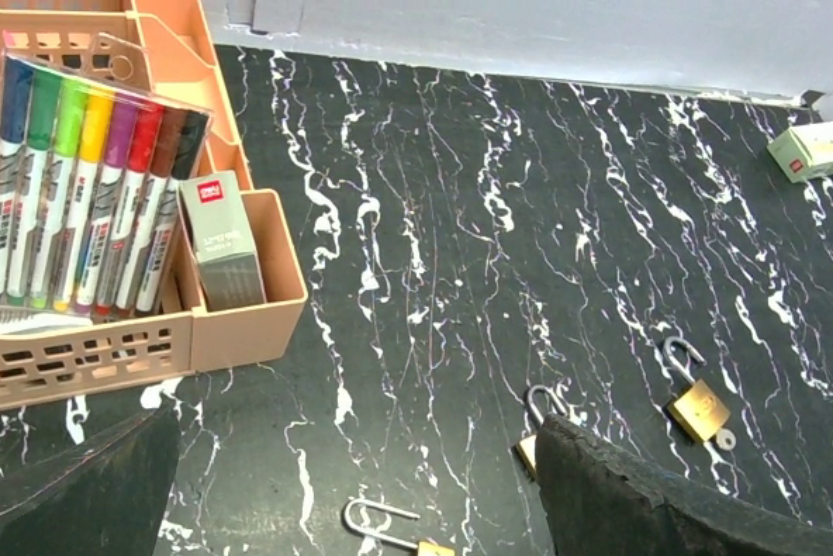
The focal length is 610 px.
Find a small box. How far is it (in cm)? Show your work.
Location: (816, 151)
Edge pixels: (813, 124), (824, 175)
Size in pixels = sqrt((824 - 813)^2 + (175 - 124)^2) = 52 px
Physical size: about 6.1 cm
Distance = focal length * physical size / size in pixels = 610 * 6.1 / 52 = 71.6 cm
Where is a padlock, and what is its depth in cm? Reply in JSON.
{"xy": [701, 411], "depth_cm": 51.1}
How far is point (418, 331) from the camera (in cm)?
48.7
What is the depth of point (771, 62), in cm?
74.6
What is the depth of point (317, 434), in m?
0.429
